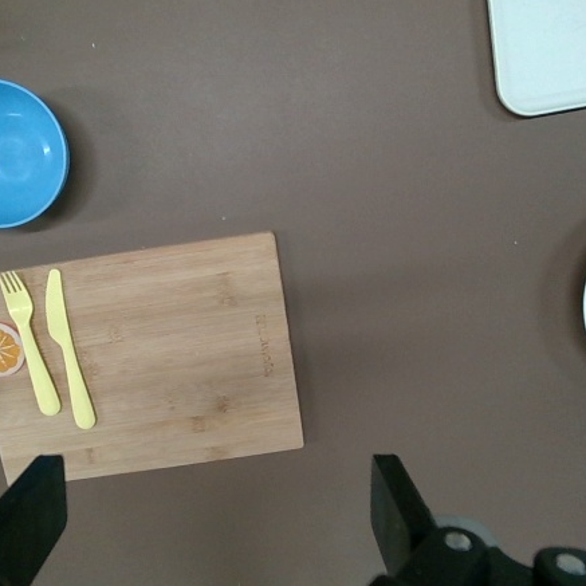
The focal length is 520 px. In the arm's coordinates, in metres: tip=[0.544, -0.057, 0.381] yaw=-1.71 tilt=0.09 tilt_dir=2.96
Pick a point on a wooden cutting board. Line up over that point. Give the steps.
Wooden cutting board: pixel (181, 334)
Going straight down, the gripper lands at: (243, 264)
Error right in the picture ≈ -0.067 m
Error up in the picture ≈ -0.072 m
Picture right, in the arm's axes = (cos(yaw), sin(yaw)) = (cos(-1.71), sin(-1.71)) = (-0.139, -0.990)
Picture up, in the arm's axes = (-sin(yaw), cos(yaw)) = (0.990, -0.139)
Move = error right · picture right + error up · picture up = -0.067 · (-0.139, -0.990) + (-0.072) · (0.990, -0.139) = (-0.062, 0.076) m
New position = tip + move = (0.544, -0.057) + (-0.062, 0.076) = (0.482, 0.019) m
Distance to move = √((-0.062)² + 0.076²) = 0.098 m
Lined up to begin with (within 0.02 m)? 0.098 ≥ 0.02, so no
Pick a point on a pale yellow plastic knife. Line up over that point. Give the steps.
Pale yellow plastic knife: pixel (55, 305)
Going straight down, the gripper lands at: (243, 264)
Error right in the picture ≈ -0.195 m
Error up in the picture ≈ -0.037 m
Picture right, in the arm's axes = (cos(yaw), sin(yaw)) = (cos(-1.71), sin(-1.71)) = (-0.139, -0.990)
Picture up, in the arm's axes = (-sin(yaw), cos(yaw)) = (0.990, -0.139)
Move = error right · picture right + error up · picture up = -0.195 · (-0.139, -0.990) + (-0.037) · (0.990, -0.139) = (-0.010, 0.198) m
New position = tip + move = (0.544, -0.057) + (-0.010, 0.198) = (0.534, 0.141) m
Distance to move = √((-0.010)² + 0.198²) = 0.198 m
Lined up to begin with (within 0.02 m)? 0.198 ≥ 0.02, so no
